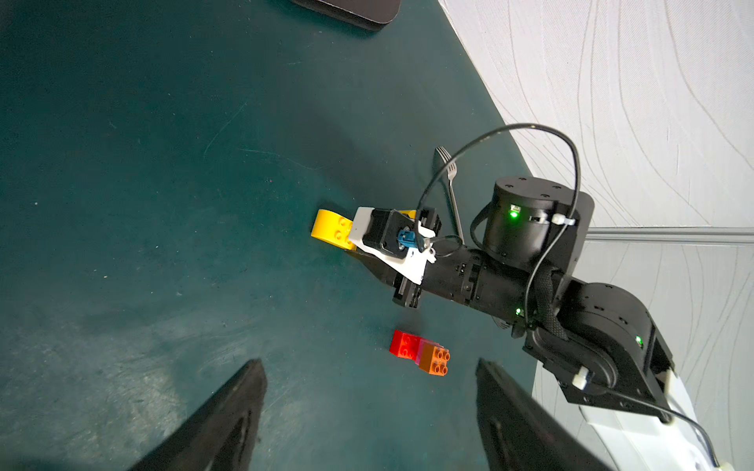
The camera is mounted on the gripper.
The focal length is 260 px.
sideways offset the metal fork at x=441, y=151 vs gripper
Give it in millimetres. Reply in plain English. Taken left-right from the claw, the metal fork at x=441, y=151 is located 122 mm to the right.
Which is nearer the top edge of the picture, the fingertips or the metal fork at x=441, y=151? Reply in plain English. The metal fork at x=441, y=151 is closer to the top edge than the fingertips.
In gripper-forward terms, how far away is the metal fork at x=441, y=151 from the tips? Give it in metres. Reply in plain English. The approach depth from the fingertips to the metal fork at x=441, y=151 is about 0.41 m.
